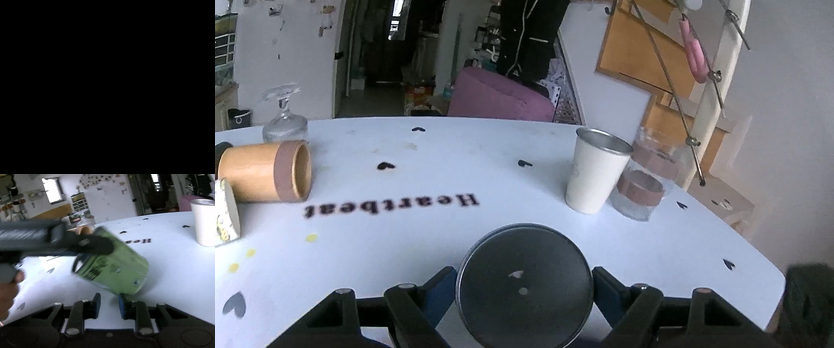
1. Tell me if the white table @ (183, 275) is nearer to the camera than 9 cm.
No
2. does the green cup @ (113, 269) sit closer to the lens than the spot at (204, 220) does
Yes
3. So how far away from us is the spot at (99, 319) in this picture? Use centimeters. Digits only.
16.0
4. So how far away from us is the spot at (192, 279) in this picture? Use centimeters. Digits only.
16.4
5. the spot at (91, 319) or the spot at (32, 305) nearer to camera
spot at (91, 319)
